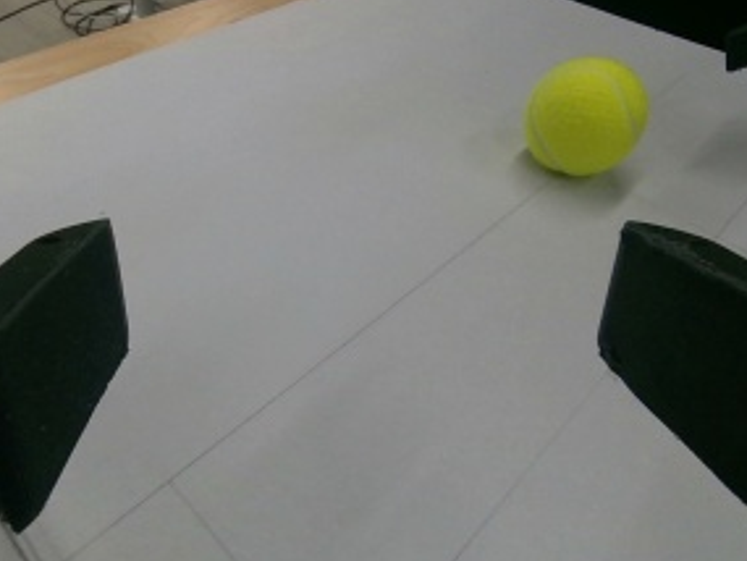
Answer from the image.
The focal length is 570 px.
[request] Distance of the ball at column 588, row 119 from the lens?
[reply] about 30.9 centimetres
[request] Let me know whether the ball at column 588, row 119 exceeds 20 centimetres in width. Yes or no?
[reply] no
